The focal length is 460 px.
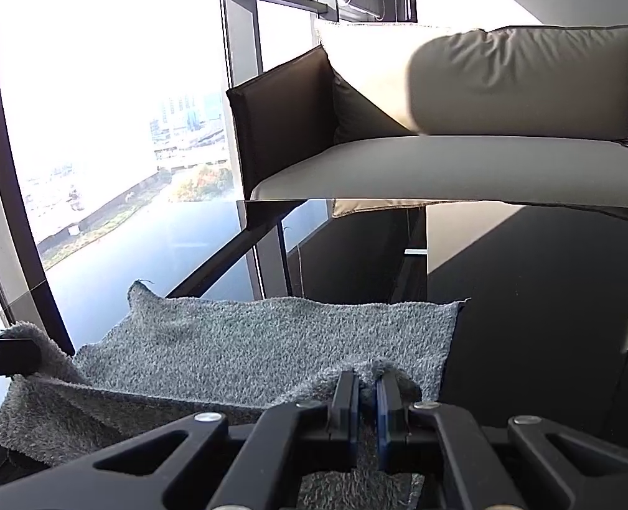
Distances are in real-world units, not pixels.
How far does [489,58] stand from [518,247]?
3.196 feet

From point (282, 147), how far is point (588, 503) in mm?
1079

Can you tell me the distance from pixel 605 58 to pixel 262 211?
1125 millimetres

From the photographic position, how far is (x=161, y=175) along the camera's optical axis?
1823mm

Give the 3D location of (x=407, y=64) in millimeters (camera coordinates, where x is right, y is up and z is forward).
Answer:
(255, 548, 1224)

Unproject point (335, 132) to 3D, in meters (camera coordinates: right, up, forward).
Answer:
(0.065, 0.397, 1.468)

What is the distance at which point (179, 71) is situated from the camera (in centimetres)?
188.4

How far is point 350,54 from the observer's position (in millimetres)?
1301

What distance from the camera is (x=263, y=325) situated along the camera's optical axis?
13.29 inches

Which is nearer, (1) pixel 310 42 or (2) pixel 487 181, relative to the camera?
(2) pixel 487 181

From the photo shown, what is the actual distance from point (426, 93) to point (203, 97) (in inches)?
48.86

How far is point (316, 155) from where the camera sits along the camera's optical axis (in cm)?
119.0

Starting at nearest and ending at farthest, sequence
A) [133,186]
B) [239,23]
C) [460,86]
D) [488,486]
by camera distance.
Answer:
[488,486] → [460,86] → [133,186] → [239,23]

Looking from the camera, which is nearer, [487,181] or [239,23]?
[487,181]

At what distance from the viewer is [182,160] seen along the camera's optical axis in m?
1.963

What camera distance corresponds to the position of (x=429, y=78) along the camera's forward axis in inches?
47.81

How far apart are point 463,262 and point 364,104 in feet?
3.425

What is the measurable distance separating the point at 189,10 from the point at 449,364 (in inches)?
83.13

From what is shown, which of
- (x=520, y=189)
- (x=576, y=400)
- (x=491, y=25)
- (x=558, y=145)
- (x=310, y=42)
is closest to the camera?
(x=576, y=400)

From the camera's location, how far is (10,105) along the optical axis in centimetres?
106.7

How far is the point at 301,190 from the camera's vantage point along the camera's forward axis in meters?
0.917

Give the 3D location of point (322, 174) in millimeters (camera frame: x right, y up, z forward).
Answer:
(15, 169, 965)

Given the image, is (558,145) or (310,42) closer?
(558,145)
